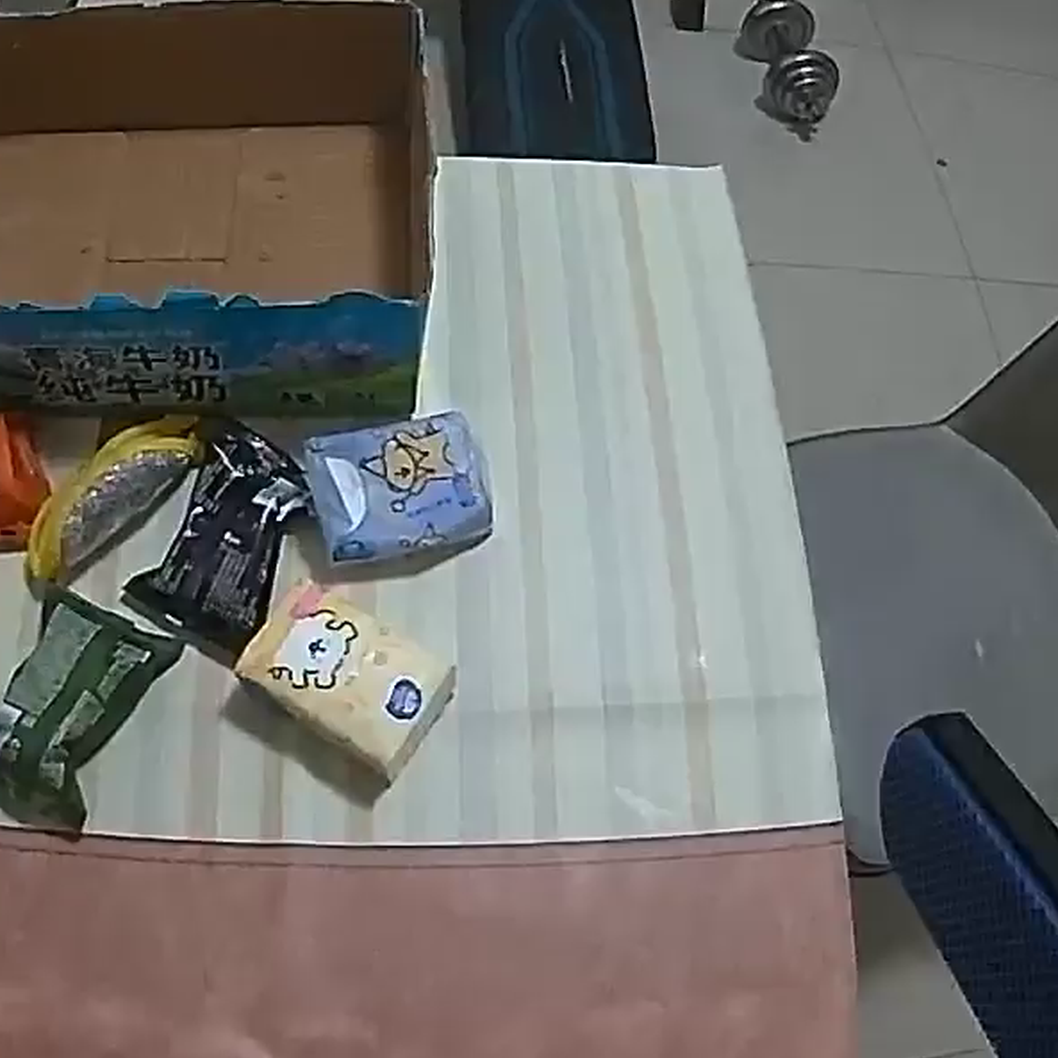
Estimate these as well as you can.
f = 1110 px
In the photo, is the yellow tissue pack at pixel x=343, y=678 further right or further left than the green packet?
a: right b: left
a: right
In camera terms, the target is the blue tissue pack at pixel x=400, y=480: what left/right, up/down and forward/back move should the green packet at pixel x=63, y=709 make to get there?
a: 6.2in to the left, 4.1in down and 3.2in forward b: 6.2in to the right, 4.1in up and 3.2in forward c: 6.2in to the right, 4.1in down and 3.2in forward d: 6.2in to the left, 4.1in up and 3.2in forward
b: 6.2in to the right, 4.1in up and 3.2in forward
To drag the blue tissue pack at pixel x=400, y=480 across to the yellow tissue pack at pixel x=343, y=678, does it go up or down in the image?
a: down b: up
a: down
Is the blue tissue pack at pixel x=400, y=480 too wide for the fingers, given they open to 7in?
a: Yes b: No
b: No
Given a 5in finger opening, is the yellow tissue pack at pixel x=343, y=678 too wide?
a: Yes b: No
b: No
